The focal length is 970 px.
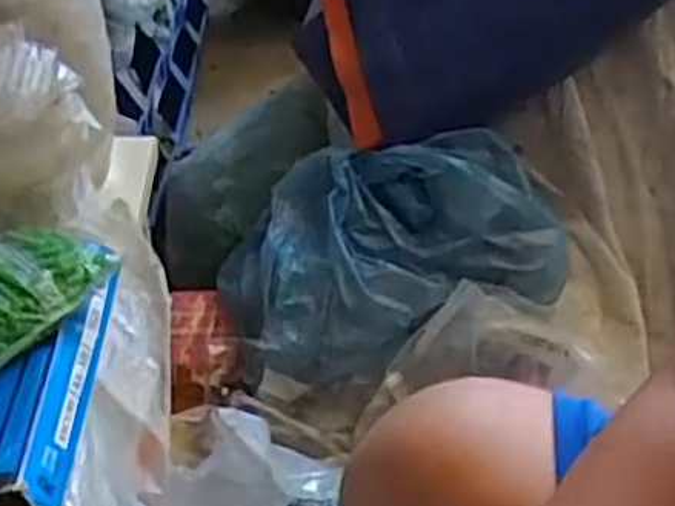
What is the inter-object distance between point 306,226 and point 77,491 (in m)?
0.39

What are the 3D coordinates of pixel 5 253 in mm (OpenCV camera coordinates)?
(-202, 0, 603)

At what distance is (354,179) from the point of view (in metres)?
0.91

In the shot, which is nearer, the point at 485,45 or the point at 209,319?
the point at 209,319

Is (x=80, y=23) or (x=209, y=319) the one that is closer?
(x=80, y=23)

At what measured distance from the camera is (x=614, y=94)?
3.253ft

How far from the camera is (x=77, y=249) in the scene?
0.62 meters

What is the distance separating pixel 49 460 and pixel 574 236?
0.61m

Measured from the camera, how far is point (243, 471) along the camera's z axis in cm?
64.6

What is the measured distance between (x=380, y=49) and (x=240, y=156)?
248mm

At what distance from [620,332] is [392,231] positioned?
0.25 metres

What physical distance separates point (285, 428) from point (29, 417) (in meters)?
0.31

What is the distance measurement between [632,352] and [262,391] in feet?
1.18

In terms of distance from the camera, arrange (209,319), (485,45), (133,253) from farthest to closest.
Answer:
1. (485,45)
2. (209,319)
3. (133,253)

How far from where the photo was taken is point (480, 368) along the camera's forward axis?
32.54 inches

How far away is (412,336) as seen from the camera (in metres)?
0.83

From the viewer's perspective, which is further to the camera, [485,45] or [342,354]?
[485,45]

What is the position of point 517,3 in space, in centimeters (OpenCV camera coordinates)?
(18.7, -25.8, 99.5)

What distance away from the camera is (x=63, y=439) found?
1.741 feet

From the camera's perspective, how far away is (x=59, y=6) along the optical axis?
2.319 feet

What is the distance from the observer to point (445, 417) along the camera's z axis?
456 millimetres

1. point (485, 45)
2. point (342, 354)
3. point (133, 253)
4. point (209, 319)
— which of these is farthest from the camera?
point (485, 45)

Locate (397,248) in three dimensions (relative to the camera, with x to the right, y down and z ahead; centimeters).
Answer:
(5.5, -0.4, 86.9)
